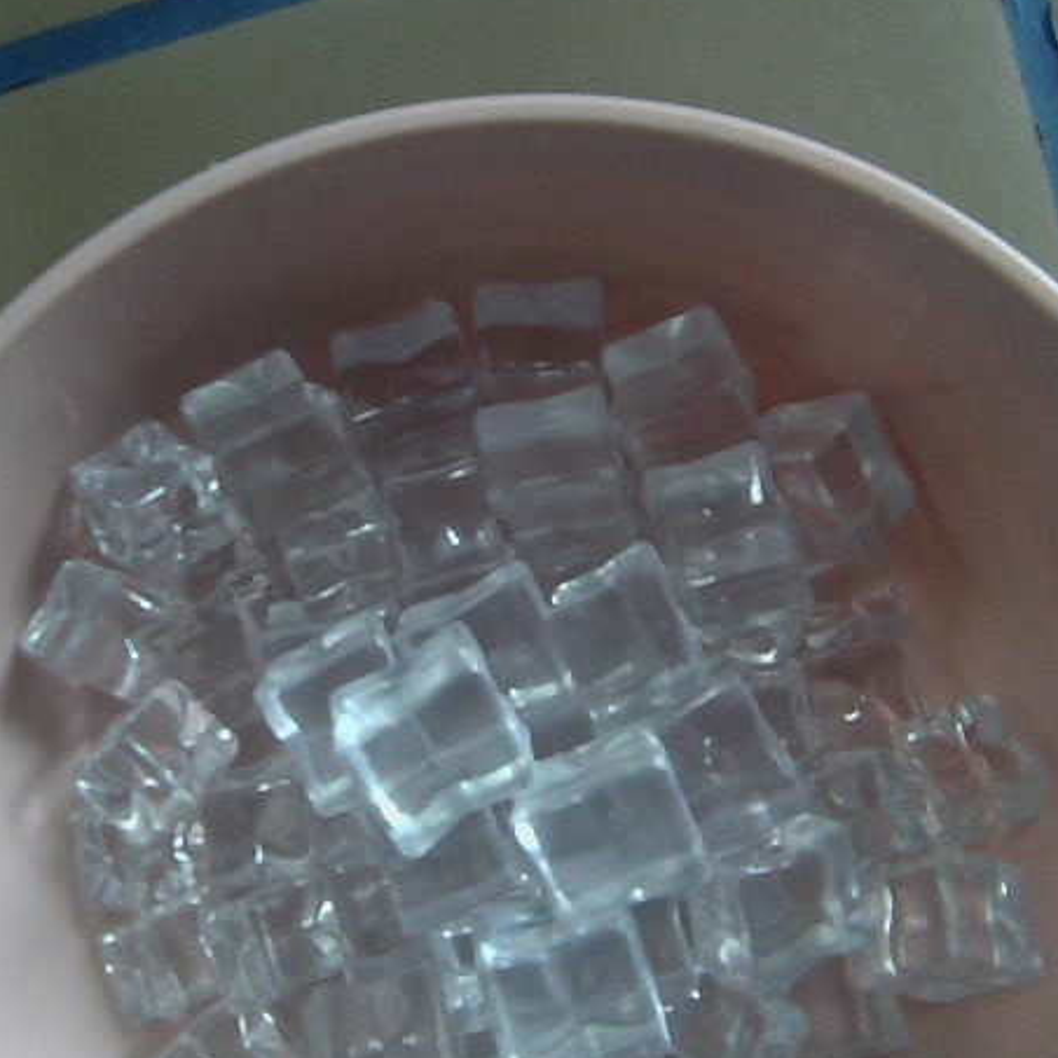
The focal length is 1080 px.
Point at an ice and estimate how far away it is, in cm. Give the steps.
Location: (434, 740)
Endpoints: (361, 783), (505, 696)
Span in the image = sqrt((505 - 361)**2 + (783 - 696)**2) = 168 px
True span ~ 2.8 cm
Distance = focal length * true span / span in the image = 1080 * 2.8 / 168 = 18.0 cm
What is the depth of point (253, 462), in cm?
18.3
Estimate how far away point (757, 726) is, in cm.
18.4
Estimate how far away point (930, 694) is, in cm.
19.0
